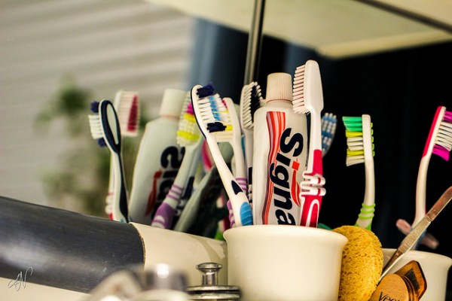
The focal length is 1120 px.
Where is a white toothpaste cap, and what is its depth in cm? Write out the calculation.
Location: (279, 86)
Opposite edges: (276, 99), (282, 72)
Apparent span = sqrt((282 - 276)^2 + (99 - 72)^2) = 28 px
Physical span: about 1.8 cm
Distance = focal length * physical span / apparent span = 1120 * 1.8 / 28 = 72.0 cm
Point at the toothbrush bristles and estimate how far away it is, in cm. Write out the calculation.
Location: (299, 90)
Opposite edges: (298, 112), (299, 66)
Apparent span = sqrt((299 - 298)^2 + (112 - 66)^2) = 46 px
Physical span: about 2.9 cm
Distance = focal length * physical span / apparent span = 1120 * 2.9 / 46 = 70.6 cm
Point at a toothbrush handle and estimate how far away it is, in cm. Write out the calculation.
Location: (232, 188)
Opposite edges: (207, 137), (248, 224)
Apparent span = sqrt((248 - 207)^2 + (224 - 137)^2) = 96 px
Physical span: about 6.0 cm
Distance = focal length * physical span / apparent span = 1120 * 6.0 / 96 = 70.0 cm
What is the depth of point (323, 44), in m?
0.943
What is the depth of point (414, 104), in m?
0.952
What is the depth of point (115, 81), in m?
0.814
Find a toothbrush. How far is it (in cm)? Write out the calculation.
Location: (315, 164)
Opposite edges: (309, 60), (313, 226)
Apparent span = sqrt((313 - 309)^2 + (226 - 60)^2) = 166 px
Physical span: about 10.2 cm
Distance = focal length * physical span / apparent span = 1120 * 10.2 / 166 = 68.8 cm
